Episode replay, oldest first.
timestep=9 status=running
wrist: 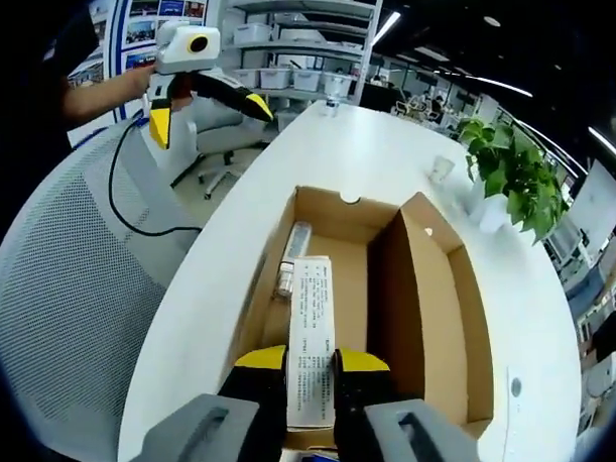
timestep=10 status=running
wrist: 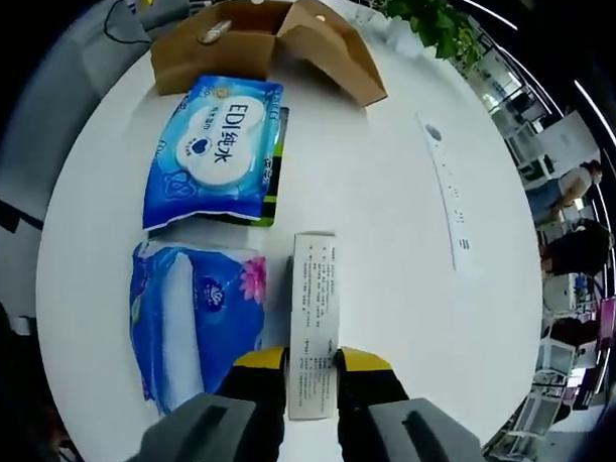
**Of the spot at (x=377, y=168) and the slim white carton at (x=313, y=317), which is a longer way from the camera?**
spot at (x=377, y=168)

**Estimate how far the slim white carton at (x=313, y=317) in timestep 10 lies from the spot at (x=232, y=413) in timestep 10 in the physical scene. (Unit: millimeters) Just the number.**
80

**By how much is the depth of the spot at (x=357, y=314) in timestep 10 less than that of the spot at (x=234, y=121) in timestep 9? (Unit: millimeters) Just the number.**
1391

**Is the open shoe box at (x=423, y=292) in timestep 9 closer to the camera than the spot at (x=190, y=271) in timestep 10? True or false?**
False

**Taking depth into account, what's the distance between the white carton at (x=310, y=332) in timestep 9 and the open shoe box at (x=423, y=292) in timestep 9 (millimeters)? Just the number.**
145

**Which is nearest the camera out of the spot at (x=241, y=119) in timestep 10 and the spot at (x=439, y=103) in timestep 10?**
spot at (x=241, y=119) in timestep 10

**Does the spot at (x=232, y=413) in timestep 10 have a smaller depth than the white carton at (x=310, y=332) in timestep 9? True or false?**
True

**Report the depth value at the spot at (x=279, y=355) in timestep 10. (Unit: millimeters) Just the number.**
91

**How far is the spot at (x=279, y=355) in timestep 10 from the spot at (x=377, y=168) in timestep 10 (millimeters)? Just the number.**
227

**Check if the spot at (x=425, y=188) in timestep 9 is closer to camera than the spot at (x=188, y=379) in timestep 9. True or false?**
False

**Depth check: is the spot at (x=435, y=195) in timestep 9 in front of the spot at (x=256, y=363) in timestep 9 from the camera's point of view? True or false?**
False

